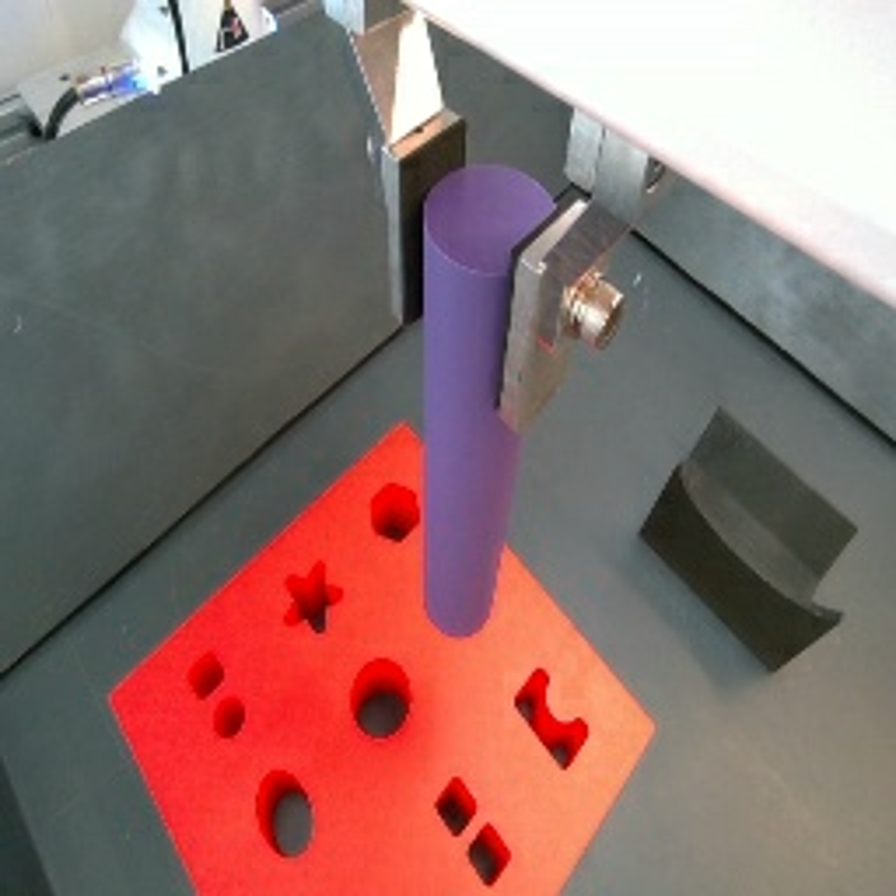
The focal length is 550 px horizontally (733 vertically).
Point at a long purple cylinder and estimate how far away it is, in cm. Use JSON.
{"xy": [463, 421], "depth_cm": 16.0}
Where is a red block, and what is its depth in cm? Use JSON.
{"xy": [355, 827], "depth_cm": 29.3}
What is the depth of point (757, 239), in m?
0.515
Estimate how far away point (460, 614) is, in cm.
23.8
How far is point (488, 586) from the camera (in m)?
0.230
